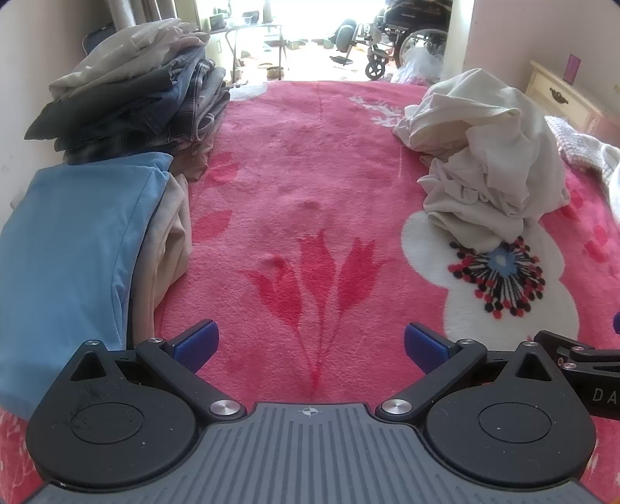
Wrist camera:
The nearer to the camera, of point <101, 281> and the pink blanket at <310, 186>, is point <101, 281>.
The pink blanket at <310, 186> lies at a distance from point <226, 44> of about 204.8 cm.
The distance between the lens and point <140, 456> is 4.1 cm.
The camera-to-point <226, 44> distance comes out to 165.1 cm.
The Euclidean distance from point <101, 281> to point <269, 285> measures 15.0 cm.
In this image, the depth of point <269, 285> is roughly 26.7 cm.
